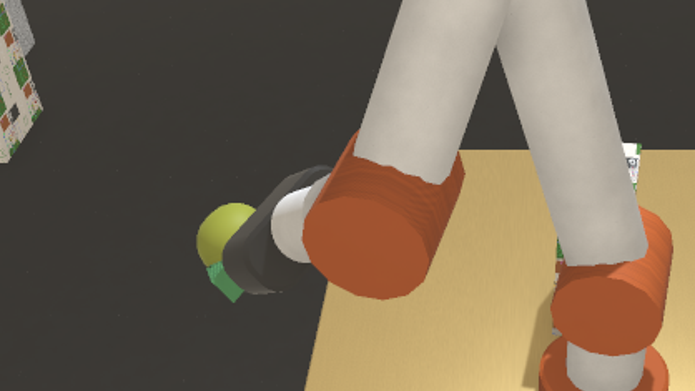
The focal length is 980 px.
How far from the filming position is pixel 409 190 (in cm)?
64.6

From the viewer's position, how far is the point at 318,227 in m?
0.659

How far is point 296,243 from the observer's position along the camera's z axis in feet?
2.538

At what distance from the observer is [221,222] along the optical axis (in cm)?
93.8

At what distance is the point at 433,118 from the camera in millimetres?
651

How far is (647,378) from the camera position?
889mm

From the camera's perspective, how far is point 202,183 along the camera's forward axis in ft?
9.474

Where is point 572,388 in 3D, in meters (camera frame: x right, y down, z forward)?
(0.208, 0.178, 0.888)

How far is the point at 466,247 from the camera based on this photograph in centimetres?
111.3

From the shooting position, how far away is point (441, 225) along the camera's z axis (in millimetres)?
666
